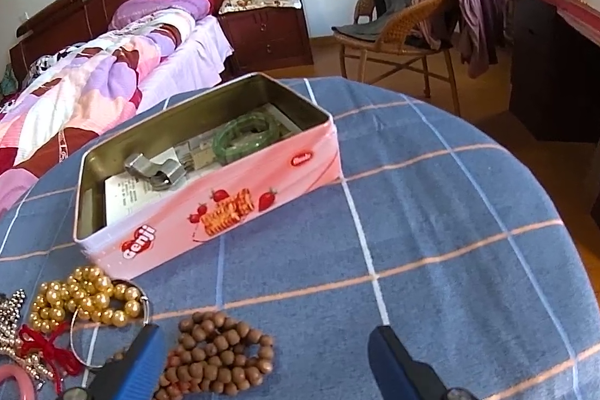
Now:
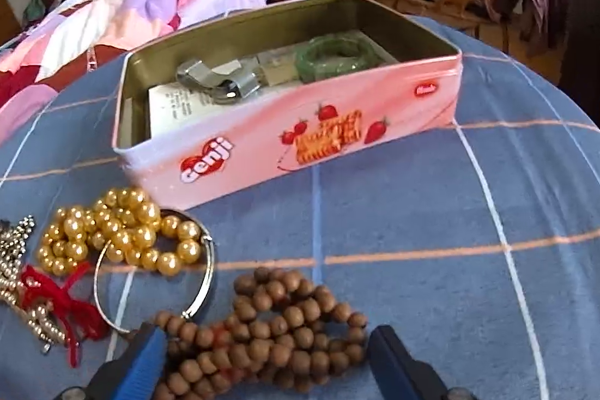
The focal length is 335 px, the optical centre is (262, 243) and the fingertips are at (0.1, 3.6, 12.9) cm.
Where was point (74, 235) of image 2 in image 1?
[55, 302]
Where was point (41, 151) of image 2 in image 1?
[25, 235]
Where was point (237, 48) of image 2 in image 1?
[173, 136]
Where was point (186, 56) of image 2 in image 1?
[132, 149]
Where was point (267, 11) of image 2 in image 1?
[193, 101]
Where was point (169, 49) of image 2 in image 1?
[118, 145]
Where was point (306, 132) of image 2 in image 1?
[208, 212]
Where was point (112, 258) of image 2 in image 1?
[82, 317]
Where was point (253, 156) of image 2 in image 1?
[171, 235]
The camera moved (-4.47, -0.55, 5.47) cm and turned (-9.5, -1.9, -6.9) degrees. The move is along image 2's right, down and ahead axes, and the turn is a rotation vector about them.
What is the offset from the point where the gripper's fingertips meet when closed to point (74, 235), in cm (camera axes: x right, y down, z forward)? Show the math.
Same point in image 1: (55, 302)
Lens distortion: too large to triangulate
Depth ≈ 15.3 cm
Right of the camera ≈ -9.7 cm
Down from the camera ≈ -0.4 cm
Offset = (right, down, depth) − fingertips = (-9.7, -0.4, 15.3) − (0.1, 3.6, 12.9) = (-9.8, -4.0, 2.4) cm
Between the fingers? no
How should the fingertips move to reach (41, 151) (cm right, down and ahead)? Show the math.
Same point in image 1: (25, 235)
Lens distortion: too large to triangulate
Depth ≈ 24.1 cm
Right of the camera ≈ -19.5 cm
Down from the camera ≈ -8.2 cm
Offset = (right, down, depth) − fingertips = (-19.5, -8.2, 24.1) − (0.1, 3.6, 12.9) = (-19.6, -11.8, 11.2) cm
Between the fingers? no
